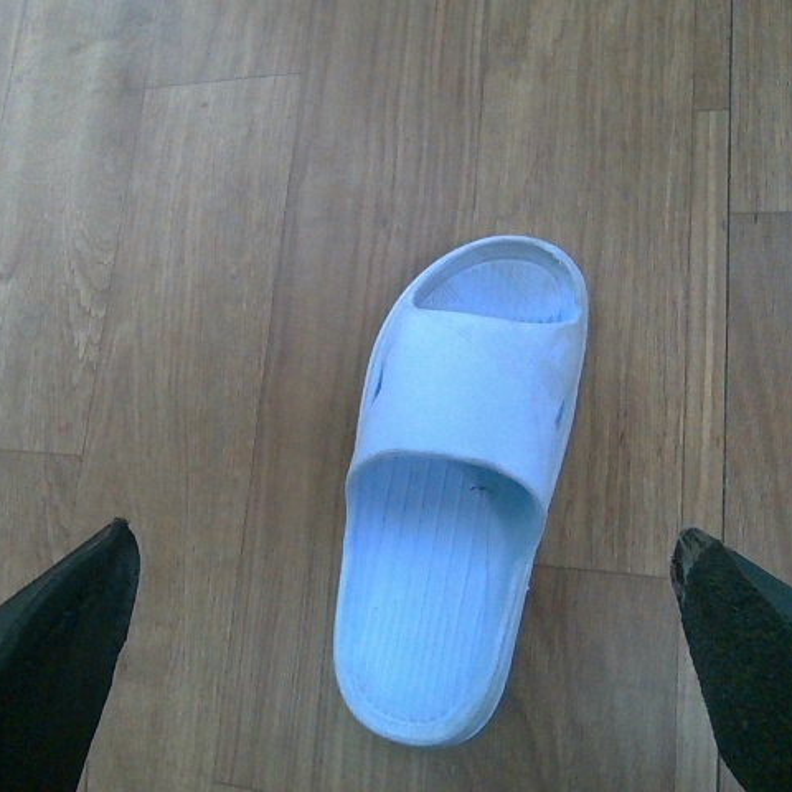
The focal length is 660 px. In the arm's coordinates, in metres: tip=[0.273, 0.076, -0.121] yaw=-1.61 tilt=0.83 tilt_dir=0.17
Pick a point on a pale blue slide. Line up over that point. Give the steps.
Pale blue slide: at (408, 545)
Where the gripper would land: (446, 578)
Offset right in the image ≈ -0.017 m
Offset up in the image ≈ 0.014 m
Image right, in the arm's axes = (cos(yaw), sin(yaw)) = (cos(-1.61), sin(-1.61)) = (-0.039, -0.999)
Image up, in the arm's axes = (-sin(yaw), cos(yaw)) = (0.999, -0.039)
Move = offset right * image right + offset up * image up = -0.017 * (-0.039, -0.999) + 0.014 * (0.999, -0.039) = (0.015, 0.016) m
Goal = tip + move = (0.273, 0.076) + (0.015, 0.016) = (0.288, 0.092) m
Length of the move = sqrt(0.015^2 + 0.016^2) = 0.022 m
Already lined up (within 0.02 m)? 0.022 >= 0.02, so no
